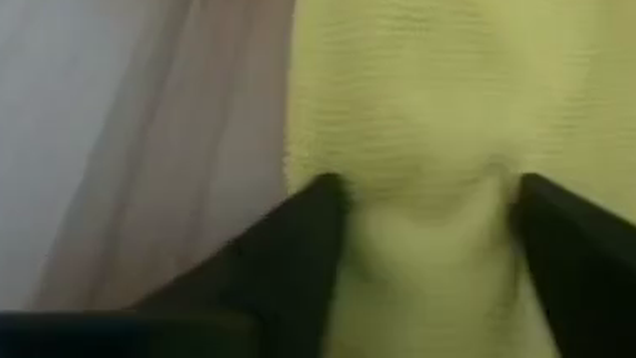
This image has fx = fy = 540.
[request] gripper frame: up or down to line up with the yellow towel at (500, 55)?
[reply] up
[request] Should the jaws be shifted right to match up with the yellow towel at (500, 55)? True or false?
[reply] true
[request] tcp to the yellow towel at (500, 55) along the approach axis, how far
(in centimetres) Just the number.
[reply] 1.3
